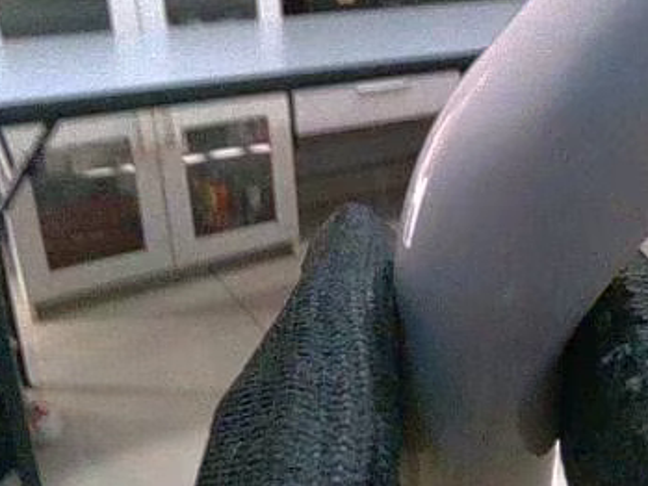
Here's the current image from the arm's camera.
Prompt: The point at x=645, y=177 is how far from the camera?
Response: 6.2 cm.

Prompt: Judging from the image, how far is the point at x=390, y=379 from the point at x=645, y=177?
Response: 2.8 cm.

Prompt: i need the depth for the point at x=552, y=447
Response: 8.7 cm.

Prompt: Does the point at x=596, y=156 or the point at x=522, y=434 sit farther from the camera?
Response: The point at x=522, y=434.

